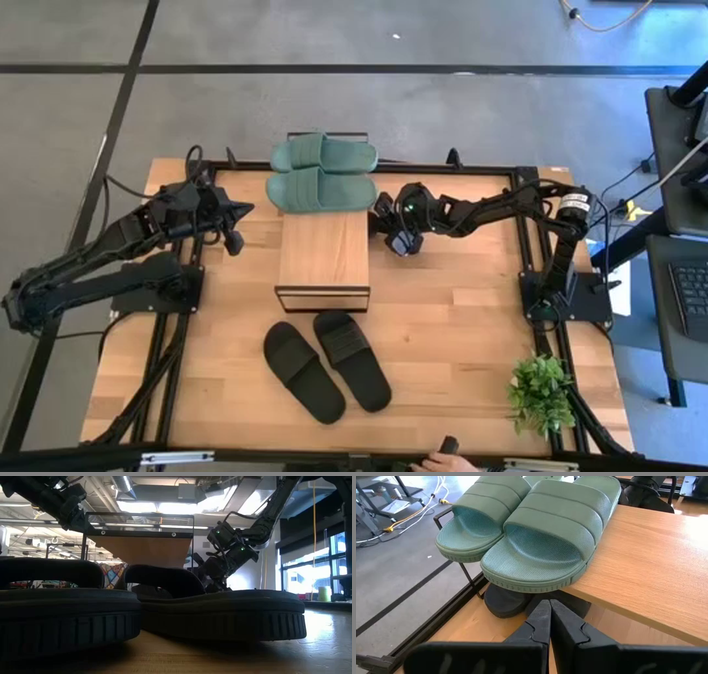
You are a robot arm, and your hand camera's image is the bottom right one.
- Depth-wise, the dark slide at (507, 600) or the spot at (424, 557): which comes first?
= dark slide at (507, 600)
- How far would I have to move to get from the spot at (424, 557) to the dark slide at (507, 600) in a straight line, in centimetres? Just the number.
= 175.6
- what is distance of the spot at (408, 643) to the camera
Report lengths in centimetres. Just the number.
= 29.5
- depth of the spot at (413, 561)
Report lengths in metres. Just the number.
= 1.708
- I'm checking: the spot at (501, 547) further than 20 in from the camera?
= no
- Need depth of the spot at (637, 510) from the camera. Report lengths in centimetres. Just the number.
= 27.7
